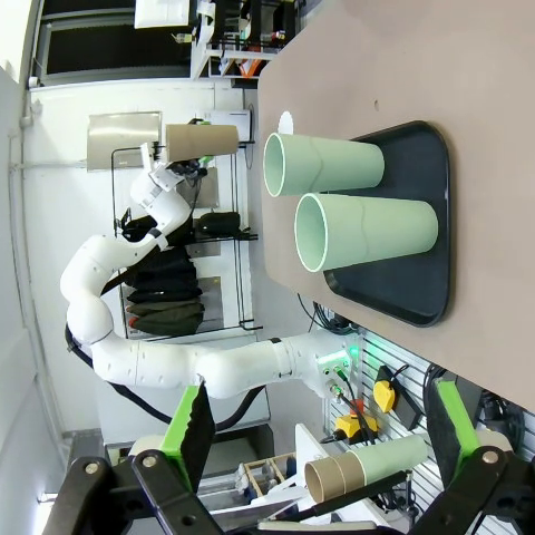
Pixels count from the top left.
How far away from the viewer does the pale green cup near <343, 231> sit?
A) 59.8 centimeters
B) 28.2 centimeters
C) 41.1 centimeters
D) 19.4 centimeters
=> C
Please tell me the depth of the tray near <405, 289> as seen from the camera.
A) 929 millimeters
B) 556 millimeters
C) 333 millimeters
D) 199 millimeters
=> B
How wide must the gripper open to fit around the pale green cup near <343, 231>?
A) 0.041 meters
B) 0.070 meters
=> B
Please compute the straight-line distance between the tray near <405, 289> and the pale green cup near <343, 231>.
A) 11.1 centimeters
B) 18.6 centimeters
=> B
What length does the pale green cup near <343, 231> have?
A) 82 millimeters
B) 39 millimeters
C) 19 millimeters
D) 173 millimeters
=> D
